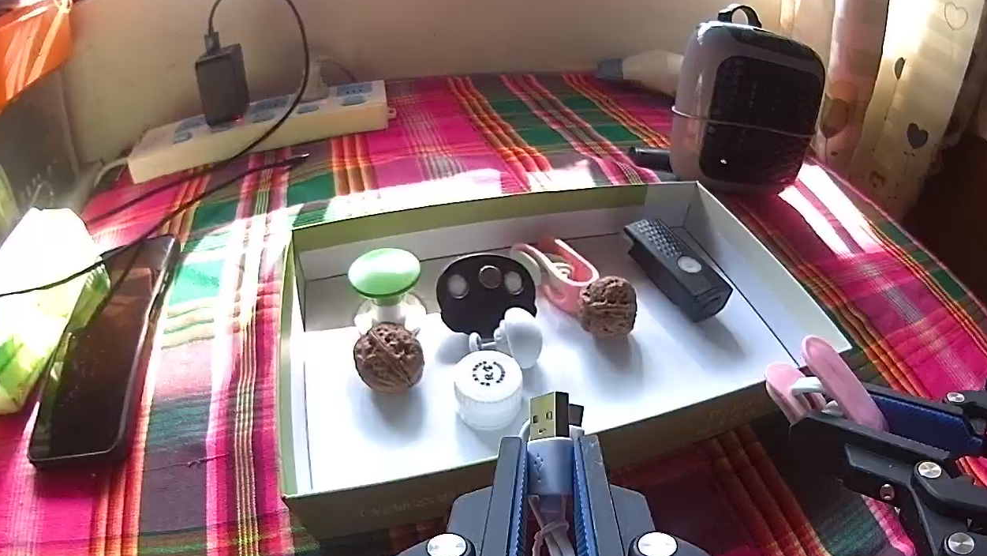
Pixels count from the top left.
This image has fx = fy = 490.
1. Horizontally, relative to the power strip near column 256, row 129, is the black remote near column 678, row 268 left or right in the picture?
right
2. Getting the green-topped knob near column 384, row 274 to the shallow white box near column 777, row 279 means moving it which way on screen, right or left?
right
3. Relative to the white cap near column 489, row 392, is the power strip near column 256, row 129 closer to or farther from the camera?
farther
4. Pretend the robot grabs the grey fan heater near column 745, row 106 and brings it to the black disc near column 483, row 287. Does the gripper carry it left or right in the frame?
left
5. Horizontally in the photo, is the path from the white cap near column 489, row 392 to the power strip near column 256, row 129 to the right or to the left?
left
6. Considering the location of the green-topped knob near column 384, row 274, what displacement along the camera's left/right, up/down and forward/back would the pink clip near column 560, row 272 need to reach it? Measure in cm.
left 7.8 centimeters; down 0.4 centimeters; back 3.5 centimeters
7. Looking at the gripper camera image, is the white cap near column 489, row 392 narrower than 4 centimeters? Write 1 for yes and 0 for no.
1
